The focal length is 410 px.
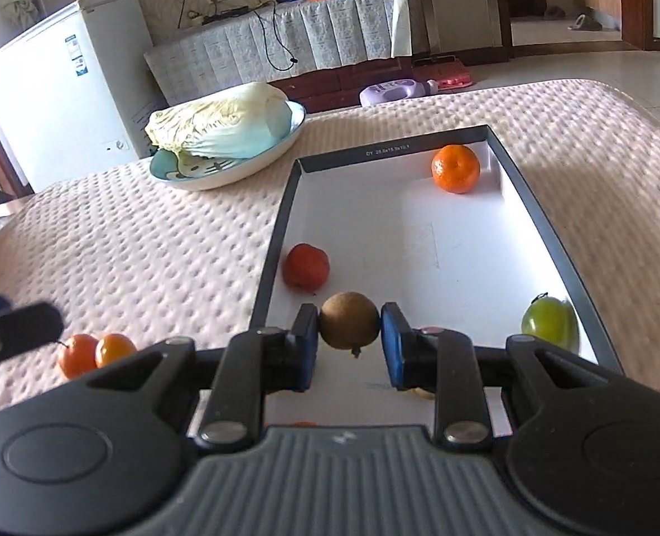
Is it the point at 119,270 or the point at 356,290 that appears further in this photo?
the point at 119,270

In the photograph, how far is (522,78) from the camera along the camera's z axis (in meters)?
1.68

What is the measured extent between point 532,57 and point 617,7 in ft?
3.31

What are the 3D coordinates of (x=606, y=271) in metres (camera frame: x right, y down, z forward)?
(0.178, 0.008, 0.226)

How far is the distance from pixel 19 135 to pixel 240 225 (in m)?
2.11

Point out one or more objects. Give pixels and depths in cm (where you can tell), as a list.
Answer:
- pink quilted cover (145, 237): 40.3 cm
- shallow rectangular box (552, 226)
- round brown fruit (348, 328): 12.2 cm

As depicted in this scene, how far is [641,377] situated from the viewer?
168mm

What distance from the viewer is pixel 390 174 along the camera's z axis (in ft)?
1.14

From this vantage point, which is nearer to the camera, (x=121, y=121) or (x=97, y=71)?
(x=97, y=71)

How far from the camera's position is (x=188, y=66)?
1.64 meters

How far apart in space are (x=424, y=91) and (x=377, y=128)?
4.404ft

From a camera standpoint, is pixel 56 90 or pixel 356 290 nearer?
pixel 356 290

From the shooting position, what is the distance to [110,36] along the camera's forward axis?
1.48 metres

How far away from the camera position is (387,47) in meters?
1.52

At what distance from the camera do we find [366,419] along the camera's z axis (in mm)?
205

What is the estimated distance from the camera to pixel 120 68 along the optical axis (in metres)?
1.57

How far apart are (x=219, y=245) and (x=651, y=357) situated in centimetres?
33.7

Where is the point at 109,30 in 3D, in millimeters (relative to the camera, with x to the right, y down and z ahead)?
(-1032, -1038, 1466)
